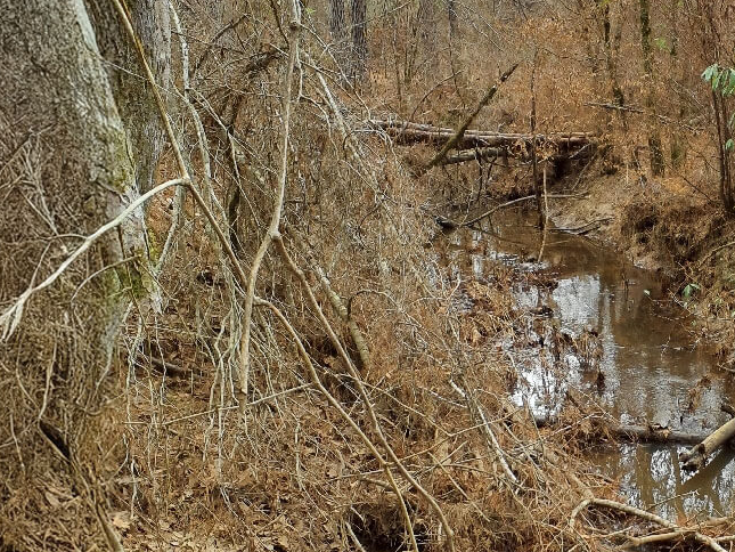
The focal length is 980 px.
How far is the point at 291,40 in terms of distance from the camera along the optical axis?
4785mm

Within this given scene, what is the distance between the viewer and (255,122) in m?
6.13

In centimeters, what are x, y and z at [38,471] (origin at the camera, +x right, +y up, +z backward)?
(-122, -73, -365)

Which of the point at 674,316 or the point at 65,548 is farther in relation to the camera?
the point at 674,316

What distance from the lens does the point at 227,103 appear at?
20.6 ft

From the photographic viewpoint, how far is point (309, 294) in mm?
3271

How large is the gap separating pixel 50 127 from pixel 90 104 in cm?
19

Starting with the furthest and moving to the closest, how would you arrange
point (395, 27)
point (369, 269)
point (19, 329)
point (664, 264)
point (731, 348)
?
point (395, 27), point (664, 264), point (731, 348), point (369, 269), point (19, 329)

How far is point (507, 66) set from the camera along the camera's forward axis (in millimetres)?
15969

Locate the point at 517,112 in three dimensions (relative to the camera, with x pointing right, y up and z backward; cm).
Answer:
(231, 249, -1495)

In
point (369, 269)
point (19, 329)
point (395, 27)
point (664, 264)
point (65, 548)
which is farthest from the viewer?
point (395, 27)

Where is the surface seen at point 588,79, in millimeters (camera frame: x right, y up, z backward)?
(3078, 2724, -13561)

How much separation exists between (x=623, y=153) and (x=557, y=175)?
164cm

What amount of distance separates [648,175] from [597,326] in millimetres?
3450

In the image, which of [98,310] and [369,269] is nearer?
[98,310]

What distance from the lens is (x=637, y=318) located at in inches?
403

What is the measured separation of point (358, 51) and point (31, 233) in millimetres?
9061

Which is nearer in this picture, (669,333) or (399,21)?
(669,333)

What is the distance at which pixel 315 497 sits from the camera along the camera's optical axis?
4.90 meters

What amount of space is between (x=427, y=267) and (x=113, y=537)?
417 centimetres

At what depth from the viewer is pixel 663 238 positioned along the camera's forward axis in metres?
11.6

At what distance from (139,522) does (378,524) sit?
1.44 m

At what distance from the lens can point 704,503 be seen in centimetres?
659
